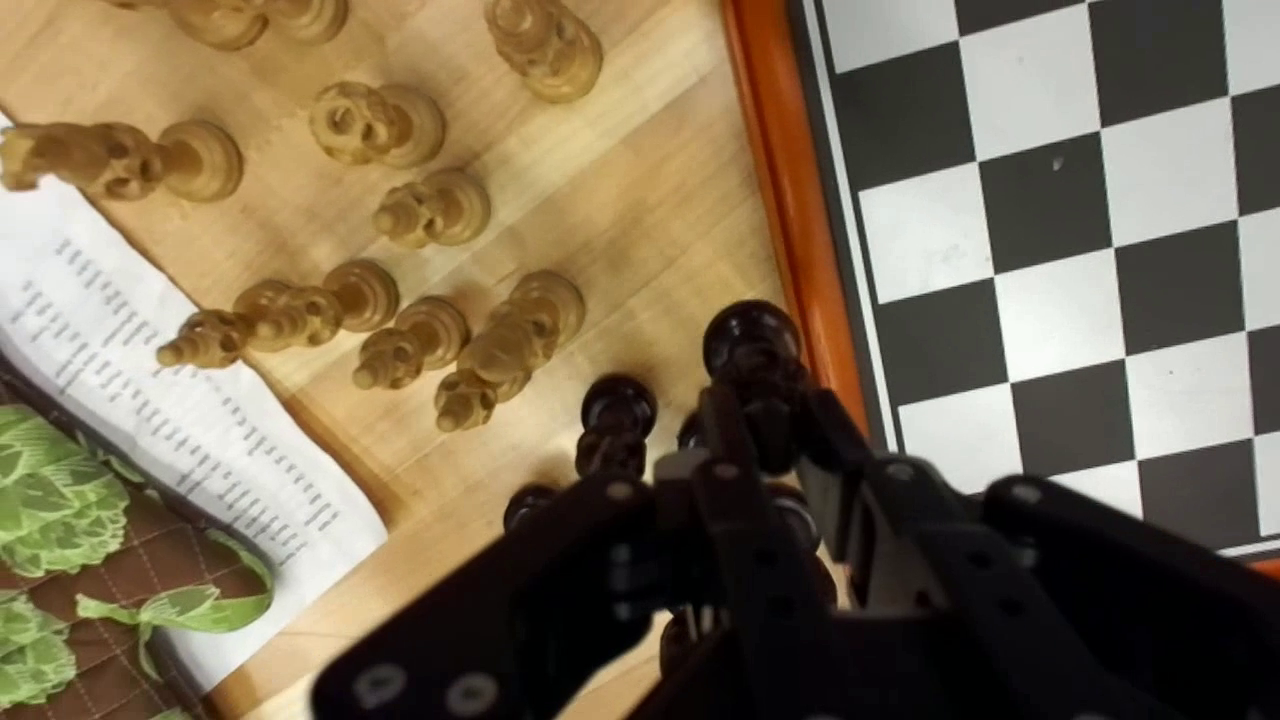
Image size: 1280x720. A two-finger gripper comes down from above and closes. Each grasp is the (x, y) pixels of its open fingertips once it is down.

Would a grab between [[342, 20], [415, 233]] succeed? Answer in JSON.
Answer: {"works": false, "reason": "blocked"}

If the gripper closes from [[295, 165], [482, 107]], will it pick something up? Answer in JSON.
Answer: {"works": true}

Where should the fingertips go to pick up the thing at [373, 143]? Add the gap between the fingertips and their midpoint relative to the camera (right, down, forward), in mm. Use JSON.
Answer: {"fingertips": [[306, 143], [463, 109]], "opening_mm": 57, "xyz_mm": [-88, -80, 252]}

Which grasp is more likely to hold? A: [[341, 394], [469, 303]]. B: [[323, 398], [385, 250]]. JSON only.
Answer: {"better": "A", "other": "slips"}

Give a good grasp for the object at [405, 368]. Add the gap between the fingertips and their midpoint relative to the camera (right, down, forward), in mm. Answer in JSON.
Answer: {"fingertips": [[379, 284], [422, 416]], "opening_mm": 49, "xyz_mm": [-84, -3, 259]}

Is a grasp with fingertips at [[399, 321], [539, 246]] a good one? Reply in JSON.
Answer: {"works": false, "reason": "misses"}

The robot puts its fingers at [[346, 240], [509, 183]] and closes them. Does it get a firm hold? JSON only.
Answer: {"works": true}

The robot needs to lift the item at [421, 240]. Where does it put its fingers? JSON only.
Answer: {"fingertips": [[356, 246], [495, 173]]}

